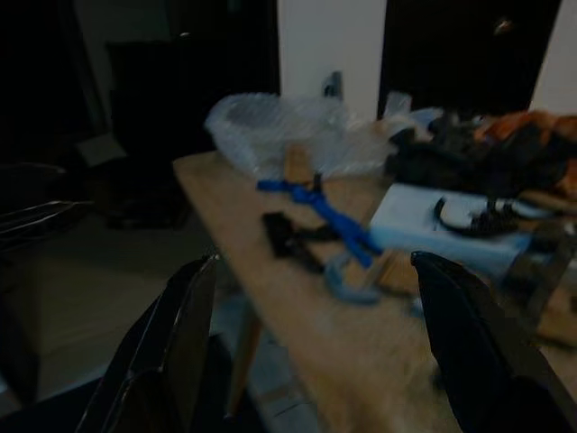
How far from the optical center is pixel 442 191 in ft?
1.421

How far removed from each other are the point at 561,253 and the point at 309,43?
2.811ft

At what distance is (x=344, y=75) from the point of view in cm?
107.0

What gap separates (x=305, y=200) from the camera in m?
0.471

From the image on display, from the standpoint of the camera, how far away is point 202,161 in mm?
687

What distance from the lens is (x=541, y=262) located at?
0.936 feet

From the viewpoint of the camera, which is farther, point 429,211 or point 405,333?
point 429,211

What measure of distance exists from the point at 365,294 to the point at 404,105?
394 millimetres

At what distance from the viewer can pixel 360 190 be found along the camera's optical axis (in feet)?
1.612

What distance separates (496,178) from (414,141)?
104 millimetres

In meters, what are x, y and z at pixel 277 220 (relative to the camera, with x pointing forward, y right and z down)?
(0.430, -0.012, 0.012)

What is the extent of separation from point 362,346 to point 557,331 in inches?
5.09

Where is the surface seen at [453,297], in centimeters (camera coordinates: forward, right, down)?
(8.9, 4.0, 2.1)

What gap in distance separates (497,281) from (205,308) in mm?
286

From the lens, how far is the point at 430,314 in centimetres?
11.0

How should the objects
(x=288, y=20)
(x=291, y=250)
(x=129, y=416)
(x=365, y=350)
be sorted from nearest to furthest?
(x=129, y=416) < (x=365, y=350) < (x=291, y=250) < (x=288, y=20)

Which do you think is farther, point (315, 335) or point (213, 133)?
point (213, 133)

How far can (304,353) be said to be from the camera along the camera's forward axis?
0.847ft

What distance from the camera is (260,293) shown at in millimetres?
326

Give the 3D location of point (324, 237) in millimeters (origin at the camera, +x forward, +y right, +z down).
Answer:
(389, 38, 29)

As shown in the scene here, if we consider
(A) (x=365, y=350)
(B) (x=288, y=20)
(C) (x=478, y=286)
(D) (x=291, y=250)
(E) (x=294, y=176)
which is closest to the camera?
(C) (x=478, y=286)

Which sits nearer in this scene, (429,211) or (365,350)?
(365,350)

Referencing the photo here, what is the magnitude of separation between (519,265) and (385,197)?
17.5 centimetres
